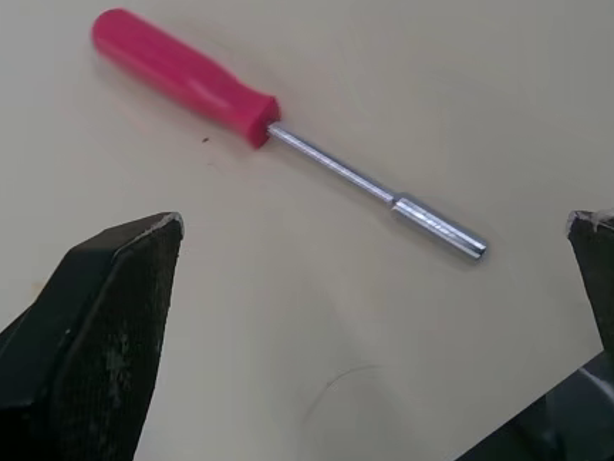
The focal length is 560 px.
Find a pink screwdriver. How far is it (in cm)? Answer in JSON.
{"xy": [176, 69], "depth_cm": 20.8}
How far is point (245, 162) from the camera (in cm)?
21.3
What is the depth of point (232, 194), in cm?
20.8
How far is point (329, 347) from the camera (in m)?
0.18
